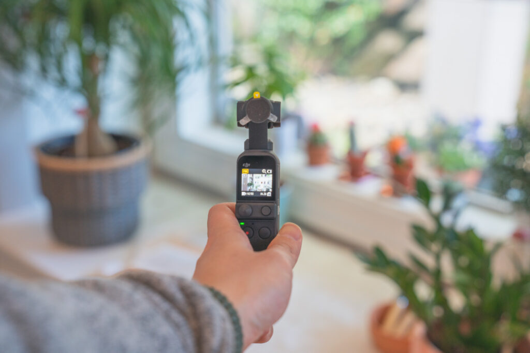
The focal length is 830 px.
Depth estimate for the handheld gimbal camera at pixel (x=259, y=173), please. Report lengths in cm.
From the lens, the handheld gimbal camera at pixel (x=259, y=173) is about 56.8 cm away.

